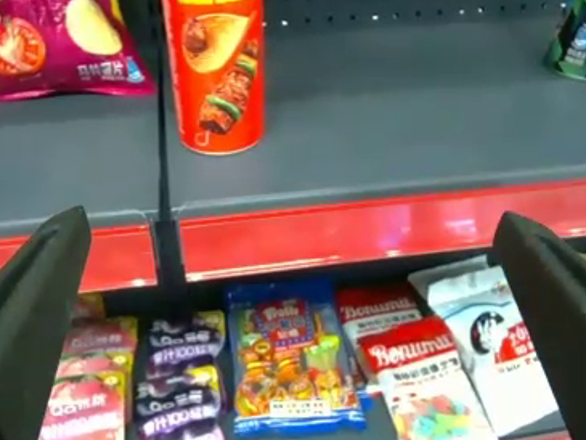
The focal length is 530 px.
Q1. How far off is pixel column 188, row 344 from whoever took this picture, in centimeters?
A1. Estimated at 71.0 cm.

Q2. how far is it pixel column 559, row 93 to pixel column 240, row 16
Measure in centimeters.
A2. roughly 30.5 cm

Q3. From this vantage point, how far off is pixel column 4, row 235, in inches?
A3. Its depth is about 12.1 in.

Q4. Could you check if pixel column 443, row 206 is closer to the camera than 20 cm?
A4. no

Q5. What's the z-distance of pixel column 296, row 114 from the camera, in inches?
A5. It's 17.3 in away.

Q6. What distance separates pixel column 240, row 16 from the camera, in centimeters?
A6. 33.4 cm, roughly.

